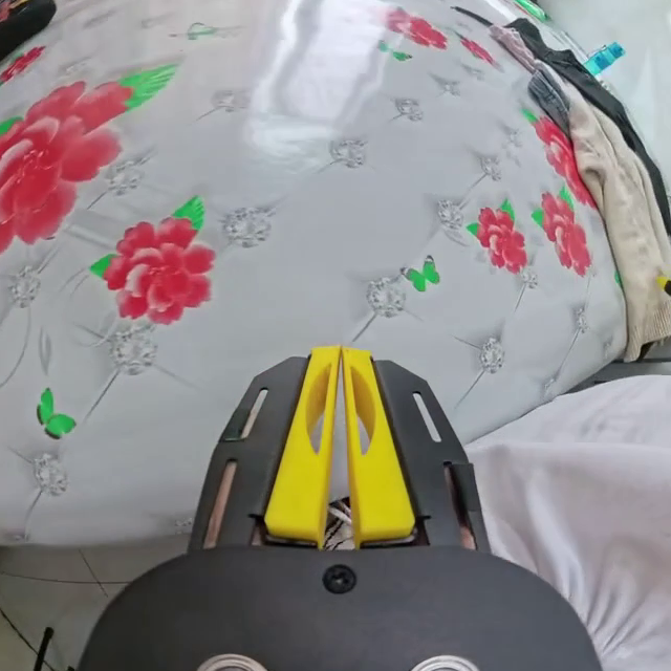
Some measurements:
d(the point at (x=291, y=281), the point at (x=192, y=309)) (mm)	74
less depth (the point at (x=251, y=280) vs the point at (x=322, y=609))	point at (x=322, y=609)
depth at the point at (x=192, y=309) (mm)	190
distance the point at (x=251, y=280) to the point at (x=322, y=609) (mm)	197
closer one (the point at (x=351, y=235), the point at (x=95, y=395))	point at (x=95, y=395)
